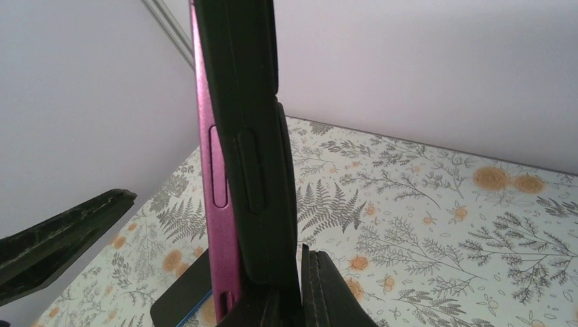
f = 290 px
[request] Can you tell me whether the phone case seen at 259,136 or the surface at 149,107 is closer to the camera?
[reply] phone case seen at 259,136
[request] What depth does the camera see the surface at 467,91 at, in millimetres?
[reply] 357
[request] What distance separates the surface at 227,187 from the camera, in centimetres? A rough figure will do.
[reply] 6
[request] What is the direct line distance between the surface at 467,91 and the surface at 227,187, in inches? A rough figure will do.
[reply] 15
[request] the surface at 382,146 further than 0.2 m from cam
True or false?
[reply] true
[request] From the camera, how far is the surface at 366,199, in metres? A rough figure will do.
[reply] 0.45
